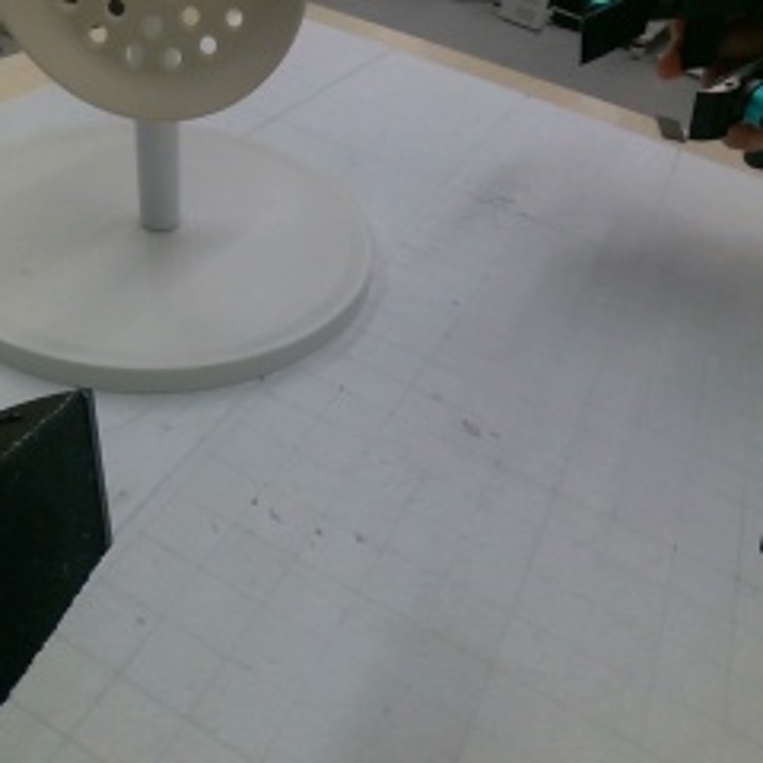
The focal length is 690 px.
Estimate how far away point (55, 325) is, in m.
0.272
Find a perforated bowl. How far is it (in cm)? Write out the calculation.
Location: (160, 58)
Edge pixels: (33, 60), (281, 60)
Apparent span = 281 − 33 = 248 px
True span ≈ 8.4 cm
Depth = focal length × true span ÷ apparent span = 690 × 8.4 ÷ 248 = 23.4 cm
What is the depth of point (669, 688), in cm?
21.6
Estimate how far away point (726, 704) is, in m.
0.216
